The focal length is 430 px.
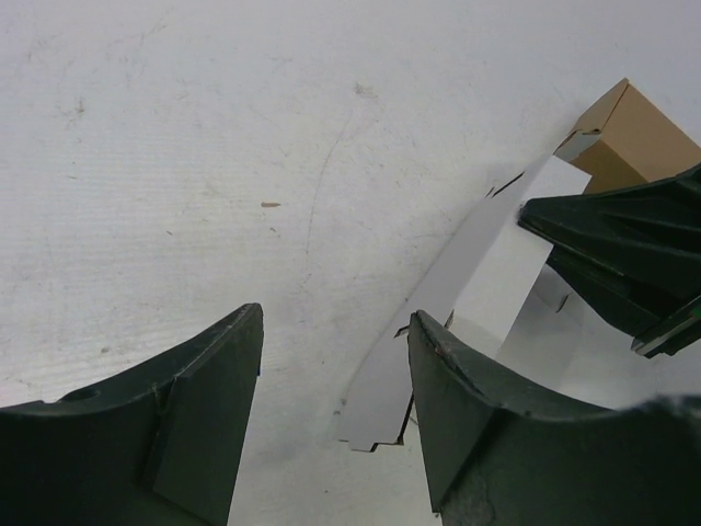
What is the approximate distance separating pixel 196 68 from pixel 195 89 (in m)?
0.018

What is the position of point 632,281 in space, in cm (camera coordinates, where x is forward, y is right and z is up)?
(20.5, 13.7, -0.6)

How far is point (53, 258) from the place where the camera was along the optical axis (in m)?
0.221

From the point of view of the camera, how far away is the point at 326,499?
22.3 centimetres

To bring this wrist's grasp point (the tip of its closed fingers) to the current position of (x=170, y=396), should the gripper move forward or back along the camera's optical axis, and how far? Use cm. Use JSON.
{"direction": "back", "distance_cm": 7.2}

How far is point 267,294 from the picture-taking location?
25.2 cm

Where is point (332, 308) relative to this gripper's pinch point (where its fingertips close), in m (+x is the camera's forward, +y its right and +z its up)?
(0.113, -0.005, -0.007)

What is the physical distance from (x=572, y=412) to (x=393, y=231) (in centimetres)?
23.7

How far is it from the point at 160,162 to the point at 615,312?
0.875 ft

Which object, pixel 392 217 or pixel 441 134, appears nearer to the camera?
pixel 392 217

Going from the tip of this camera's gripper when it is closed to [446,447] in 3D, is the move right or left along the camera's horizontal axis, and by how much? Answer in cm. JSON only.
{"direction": "right", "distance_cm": 2.6}

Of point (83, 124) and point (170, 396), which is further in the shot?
point (83, 124)

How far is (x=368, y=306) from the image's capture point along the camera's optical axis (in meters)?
0.270

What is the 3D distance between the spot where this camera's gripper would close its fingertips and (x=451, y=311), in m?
0.061

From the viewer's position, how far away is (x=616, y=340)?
1.077 ft

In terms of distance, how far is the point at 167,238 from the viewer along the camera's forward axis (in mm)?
244

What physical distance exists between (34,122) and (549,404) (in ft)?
0.958

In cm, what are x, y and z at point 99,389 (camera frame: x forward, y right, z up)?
(7.8, -4.5, -2.2)

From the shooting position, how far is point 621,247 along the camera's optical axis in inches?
7.61

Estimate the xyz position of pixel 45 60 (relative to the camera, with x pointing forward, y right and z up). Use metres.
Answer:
(0.257, -0.183, 0.125)

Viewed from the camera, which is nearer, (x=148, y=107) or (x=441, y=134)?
(x=148, y=107)

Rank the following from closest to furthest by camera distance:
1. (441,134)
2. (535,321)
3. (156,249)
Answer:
(156,249), (535,321), (441,134)

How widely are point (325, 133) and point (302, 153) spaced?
2.7cm

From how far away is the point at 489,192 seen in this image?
33.9 cm

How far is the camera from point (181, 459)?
81mm

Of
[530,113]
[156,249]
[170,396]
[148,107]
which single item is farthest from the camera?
[530,113]

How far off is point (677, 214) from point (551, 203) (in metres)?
0.057
